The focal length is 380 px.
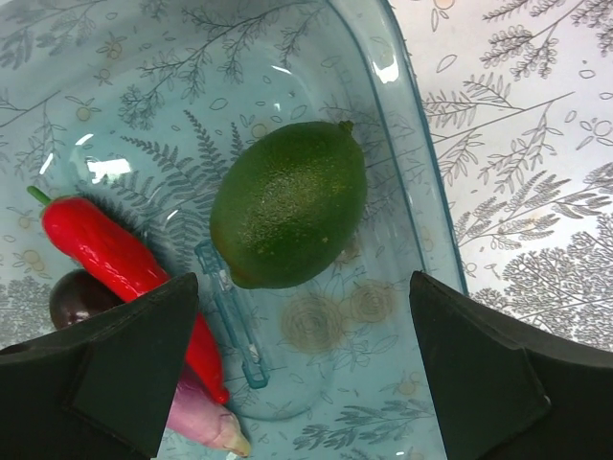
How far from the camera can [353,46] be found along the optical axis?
7.61 inches

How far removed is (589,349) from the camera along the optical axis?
0.076m

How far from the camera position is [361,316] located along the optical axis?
238 mm

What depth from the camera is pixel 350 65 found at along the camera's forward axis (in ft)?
0.644

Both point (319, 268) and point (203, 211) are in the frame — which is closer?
point (319, 268)

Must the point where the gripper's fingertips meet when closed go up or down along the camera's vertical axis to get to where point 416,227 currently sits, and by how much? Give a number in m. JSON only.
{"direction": "up", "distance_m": 0.023}

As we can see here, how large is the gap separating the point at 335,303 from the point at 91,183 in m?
0.170

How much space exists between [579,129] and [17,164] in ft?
1.071

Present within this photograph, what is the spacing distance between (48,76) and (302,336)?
0.219m

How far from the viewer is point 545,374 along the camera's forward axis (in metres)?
0.064

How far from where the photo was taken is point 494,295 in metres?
0.224

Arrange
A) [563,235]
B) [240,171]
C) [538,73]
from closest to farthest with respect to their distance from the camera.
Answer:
[240,171], [538,73], [563,235]

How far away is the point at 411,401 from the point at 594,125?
0.195m

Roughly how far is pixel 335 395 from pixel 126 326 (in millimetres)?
199

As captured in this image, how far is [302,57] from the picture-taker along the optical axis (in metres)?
0.198

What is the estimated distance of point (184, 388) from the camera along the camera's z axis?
0.754 feet

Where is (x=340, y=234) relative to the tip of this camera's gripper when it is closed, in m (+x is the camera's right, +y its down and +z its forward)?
(0.016, -0.019, 0.018)

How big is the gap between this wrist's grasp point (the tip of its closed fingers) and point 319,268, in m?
0.027

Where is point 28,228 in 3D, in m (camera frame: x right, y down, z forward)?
(-0.185, -0.004, 0.247)

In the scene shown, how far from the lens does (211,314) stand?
0.816 ft

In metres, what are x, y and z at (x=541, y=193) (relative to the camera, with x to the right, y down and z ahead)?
(0.129, -0.023, 0.204)

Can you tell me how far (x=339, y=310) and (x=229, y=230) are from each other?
10.4cm

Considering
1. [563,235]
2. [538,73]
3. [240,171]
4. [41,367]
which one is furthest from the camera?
[563,235]

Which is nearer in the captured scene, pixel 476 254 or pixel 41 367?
pixel 41 367

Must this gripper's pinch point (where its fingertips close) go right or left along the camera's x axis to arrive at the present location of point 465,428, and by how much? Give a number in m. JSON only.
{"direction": "right", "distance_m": 0.043}

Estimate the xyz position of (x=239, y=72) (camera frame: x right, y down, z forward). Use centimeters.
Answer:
(-3.6, -8.8, 20.3)

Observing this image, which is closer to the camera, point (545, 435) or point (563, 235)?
point (545, 435)
